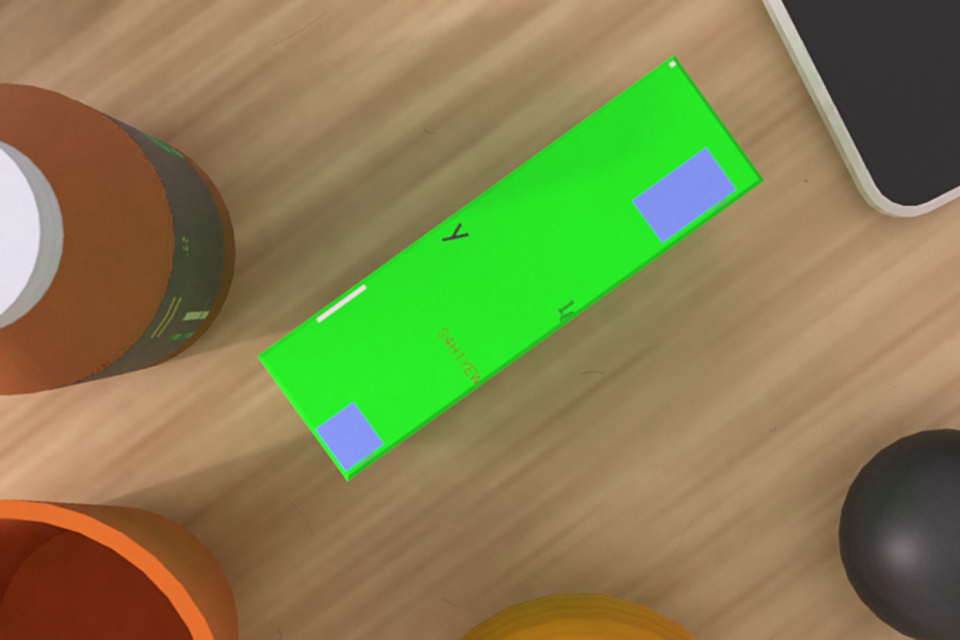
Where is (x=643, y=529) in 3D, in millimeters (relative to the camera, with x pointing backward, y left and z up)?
(-348, -34, -44)

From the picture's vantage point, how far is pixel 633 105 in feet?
0.906

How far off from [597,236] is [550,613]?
2.99 inches

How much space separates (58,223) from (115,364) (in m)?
0.046

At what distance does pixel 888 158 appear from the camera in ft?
1.112

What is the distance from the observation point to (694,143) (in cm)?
27.6

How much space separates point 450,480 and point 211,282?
6.7cm

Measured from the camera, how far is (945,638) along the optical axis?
0.317 meters

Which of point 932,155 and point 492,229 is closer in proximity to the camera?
point 492,229

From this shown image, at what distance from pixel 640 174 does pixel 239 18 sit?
111 mm

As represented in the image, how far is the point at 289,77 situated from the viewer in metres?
0.347

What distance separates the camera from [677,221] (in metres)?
0.277

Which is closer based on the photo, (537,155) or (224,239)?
(537,155)

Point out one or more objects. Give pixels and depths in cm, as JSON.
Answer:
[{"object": "box", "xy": [511, 268], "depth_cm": 27.7}]

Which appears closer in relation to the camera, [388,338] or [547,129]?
[388,338]

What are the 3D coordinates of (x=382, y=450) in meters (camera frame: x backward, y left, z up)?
(-0.277, 0.016, -0.022)

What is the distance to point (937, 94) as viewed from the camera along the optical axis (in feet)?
1.111

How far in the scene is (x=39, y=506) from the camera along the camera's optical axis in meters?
0.268
